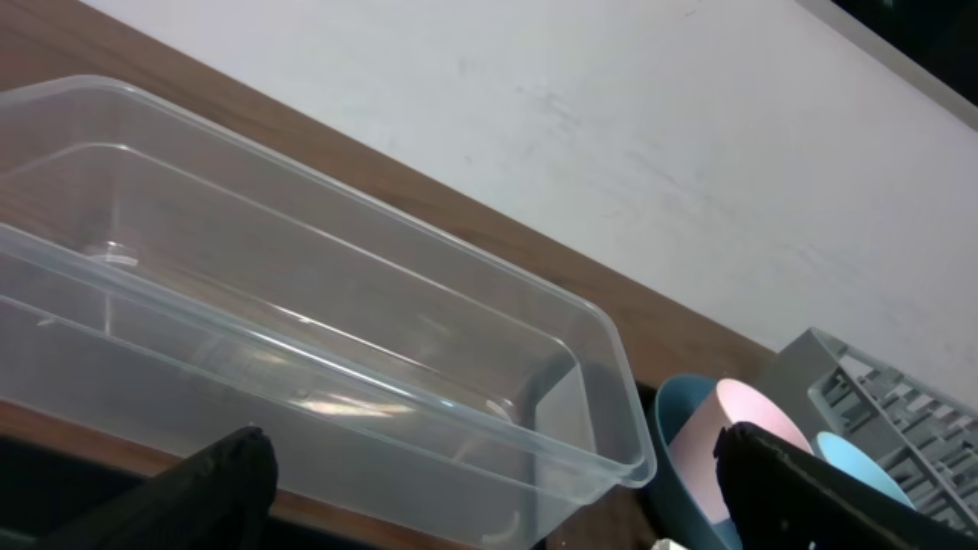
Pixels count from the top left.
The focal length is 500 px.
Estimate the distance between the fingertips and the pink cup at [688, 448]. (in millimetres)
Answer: 288mm
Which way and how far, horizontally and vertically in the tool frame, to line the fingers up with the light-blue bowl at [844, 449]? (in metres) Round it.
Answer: 0.26m right; 0.21m down
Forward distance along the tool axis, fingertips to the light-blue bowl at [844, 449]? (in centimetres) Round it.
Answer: 20cm
